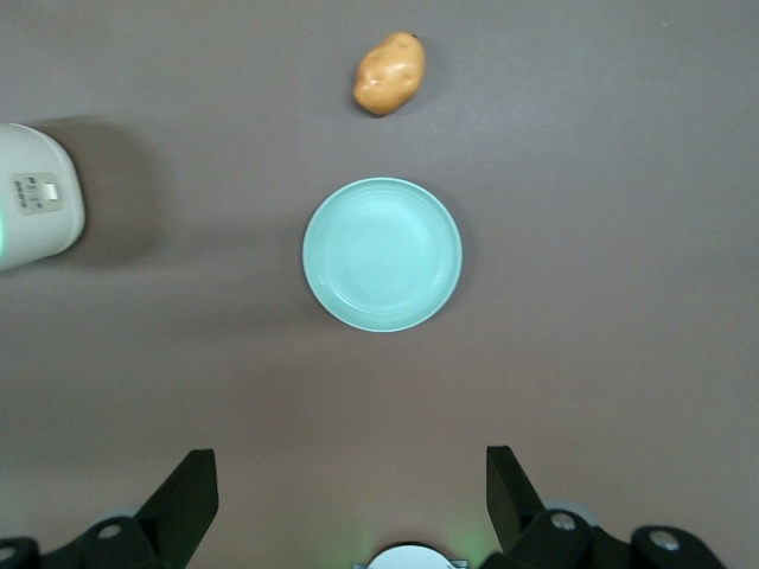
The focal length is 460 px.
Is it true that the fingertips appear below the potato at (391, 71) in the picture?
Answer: Yes.
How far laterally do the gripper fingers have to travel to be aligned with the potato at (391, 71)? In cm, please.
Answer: Right: 1.5 centimetres.
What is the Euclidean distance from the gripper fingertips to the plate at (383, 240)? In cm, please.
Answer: 44.4 centimetres.
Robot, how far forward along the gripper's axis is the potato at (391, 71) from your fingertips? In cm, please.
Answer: 37.2 centimetres.
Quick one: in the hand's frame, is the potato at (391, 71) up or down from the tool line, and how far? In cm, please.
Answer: Up: 23.9 centimetres.
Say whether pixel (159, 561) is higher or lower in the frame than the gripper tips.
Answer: Lower.
